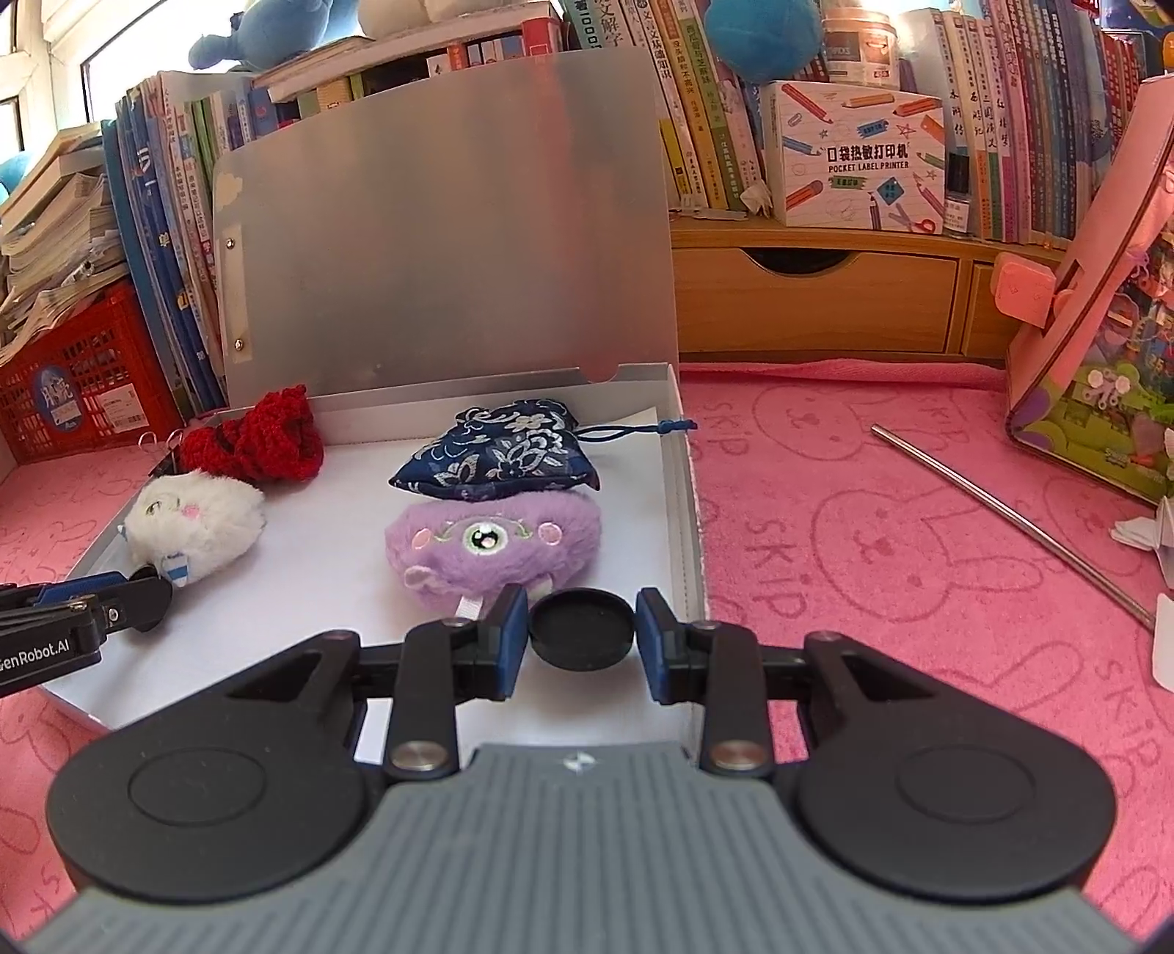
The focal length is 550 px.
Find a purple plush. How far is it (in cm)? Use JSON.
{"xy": [450, 551], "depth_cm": 17.5}
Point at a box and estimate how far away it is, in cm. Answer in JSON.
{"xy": [601, 352], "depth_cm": 30.6}
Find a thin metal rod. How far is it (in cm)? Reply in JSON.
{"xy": [902, 445], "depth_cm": 25.2}
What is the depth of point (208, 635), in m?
0.196
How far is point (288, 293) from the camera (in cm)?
32.0
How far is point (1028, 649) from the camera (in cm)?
14.7
